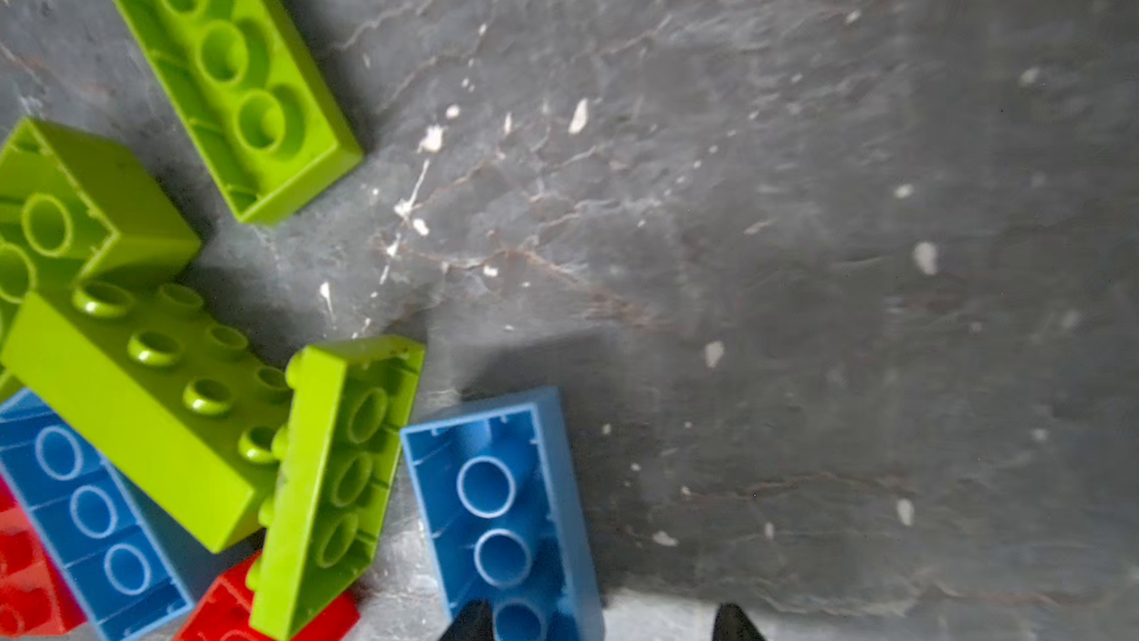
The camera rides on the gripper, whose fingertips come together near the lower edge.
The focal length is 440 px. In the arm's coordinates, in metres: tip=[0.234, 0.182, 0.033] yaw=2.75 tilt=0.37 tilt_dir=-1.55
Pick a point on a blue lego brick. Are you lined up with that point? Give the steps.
Blue lego brick: at (488, 454)
Spot straight below the gripper: (615, 557)
Offset right in the picture ~ -0.024 m
Offset up in the picture ~ 0.032 m
Picture right, in the arm's axes = (cos(yaw), sin(yaw)) = (cos(2.75), sin(2.75)) = (-0.924, 0.382)
Picture up, in the arm's axes = (-sin(yaw), cos(yaw)) = (-0.382, -0.924)
Move = offset right * picture right + offset up * picture up = -0.024 * (-0.924, 0.382) + 0.032 * (-0.382, -0.924) = (0.010, -0.039) m
New position = tip + move = (0.234, 0.182) + (0.010, -0.039) = (0.244, 0.143) m
Length of the move = sqrt(0.010**2 + (-0.039)**2) = 0.040 m
Lined up (within 0.02 m)? 0.040 >= 0.02, so no
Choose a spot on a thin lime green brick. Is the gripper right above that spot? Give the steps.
Thin lime green brick: at (352, 380)
Spot straight below the gripper: (615, 557)
Offset right in the picture ~ -0.051 m
Offset up in the picture ~ 0.048 m
Picture right, in the arm's axes = (cos(yaw), sin(yaw)) = (cos(2.75), sin(2.75)) = (-0.924, 0.382)
Picture up, in the arm's axes = (-sin(yaw), cos(yaw)) = (-0.382, -0.924)
Move = offset right * picture right + offset up * picture up = -0.051 * (-0.924, 0.382) + 0.048 * (-0.382, -0.924) = (0.029, -0.064) m
New position = tip + move = (0.234, 0.182) + (0.029, -0.064) = (0.263, 0.118) m
Length of the move = sqrt(0.029**2 + (-0.064)**2) = 0.070 m
Lined up (within 0.02 m)? 0.070 >= 0.02, so no
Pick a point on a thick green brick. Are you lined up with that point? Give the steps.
Thick green brick: at (212, 27)
Spot straight below the gripper: (615, 557)
Offset right in the picture ~ -0.091 m
Offset up in the picture ~ 0.123 m
Picture right, in the arm's axes = (cos(yaw), sin(yaw)) = (cos(2.75), sin(2.75)) = (-0.924, 0.382)
Picture up, in the arm's axes = (-sin(yaw), cos(yaw)) = (-0.382, -0.924)
Move = offset right * picture right + offset up * picture up = -0.091 * (-0.924, 0.382) + 0.123 * (-0.382, -0.924) = (0.037, -0.148) m
New position = tip + move = (0.234, 0.182) + (0.037, -0.148) = (0.271, 0.034) m
Length of the move = sqrt(0.037**2 + (-0.148)**2) = 0.153 m
Lined up (within 0.02 m)? 0.153 >= 0.02, so no
